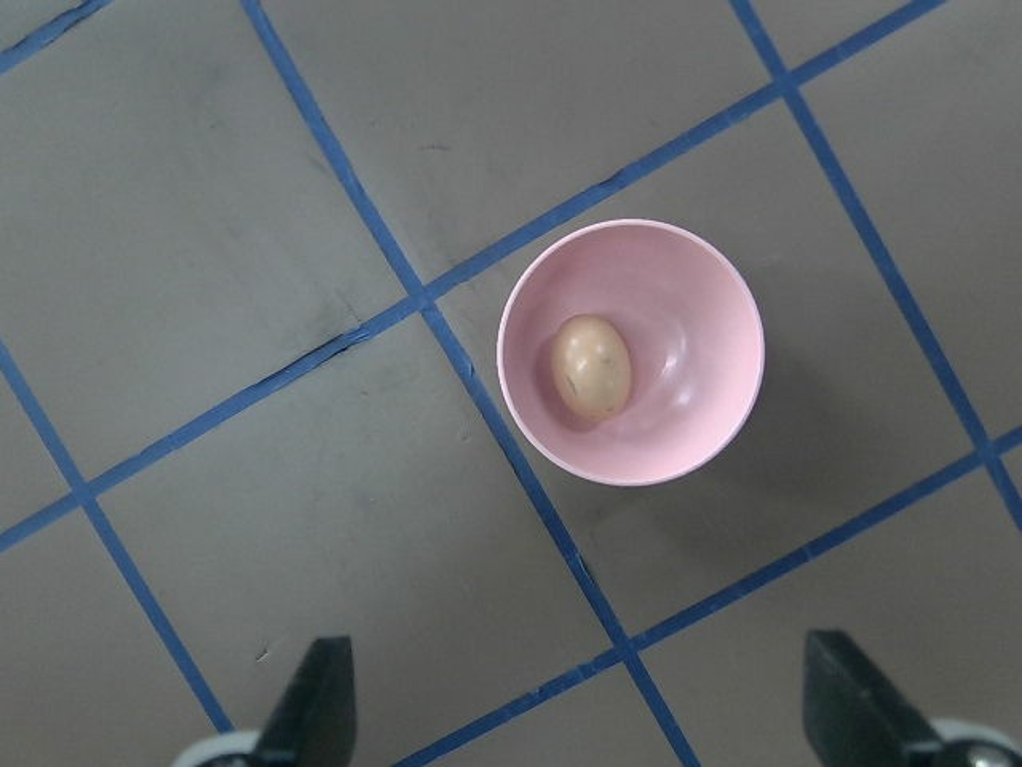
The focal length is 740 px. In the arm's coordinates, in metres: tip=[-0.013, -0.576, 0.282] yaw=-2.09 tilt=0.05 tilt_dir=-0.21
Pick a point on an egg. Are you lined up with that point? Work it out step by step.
Egg: at (591, 363)
Spot straight below the gripper: (544, 457)
Gap right in the image ≈ 0.025 m
Gap up in the image ≈ 0.056 m
Image right, in the arm's axes = (cos(yaw), sin(yaw)) = (cos(-2.09), sin(-2.09)) = (-0.496, -0.868)
Image up, in the arm's axes = (-sin(yaw), cos(yaw)) = (0.868, -0.496)
Move = gap right × image right + gap up × image up = 0.025 × (-0.496, -0.868) + 0.056 × (0.868, -0.496) = (0.036, -0.049) m
Target = tip + move = (-0.013, -0.576) + (0.036, -0.049) = (0.023, -0.625) m
Length of the move = √(0.036² + (-0.049)²) = 0.061 m
Lined up (within 0.02 m)? 0.061 ≥ 0.02, so no
